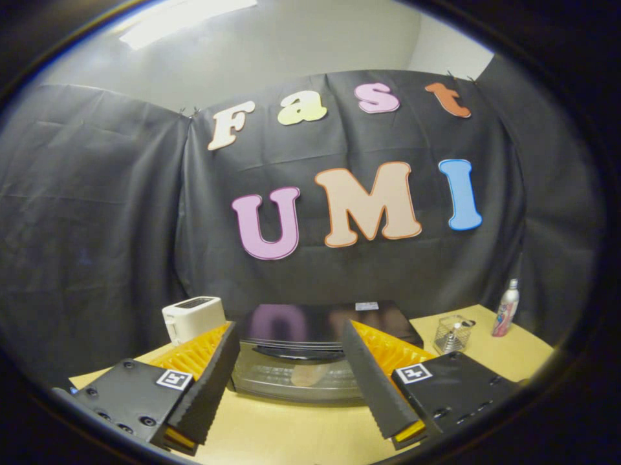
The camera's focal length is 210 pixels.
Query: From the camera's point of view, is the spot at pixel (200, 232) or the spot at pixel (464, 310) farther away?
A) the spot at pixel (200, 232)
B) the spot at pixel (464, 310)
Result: A
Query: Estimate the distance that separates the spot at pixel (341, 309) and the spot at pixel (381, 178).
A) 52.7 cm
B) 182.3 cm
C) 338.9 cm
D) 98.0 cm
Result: A
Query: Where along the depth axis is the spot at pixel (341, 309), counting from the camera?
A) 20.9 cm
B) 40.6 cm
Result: B
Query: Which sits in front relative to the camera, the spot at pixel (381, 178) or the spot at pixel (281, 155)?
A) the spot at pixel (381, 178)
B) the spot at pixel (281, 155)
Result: A
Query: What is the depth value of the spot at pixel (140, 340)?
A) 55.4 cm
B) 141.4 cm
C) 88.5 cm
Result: A
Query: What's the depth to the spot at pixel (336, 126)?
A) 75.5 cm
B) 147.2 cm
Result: A
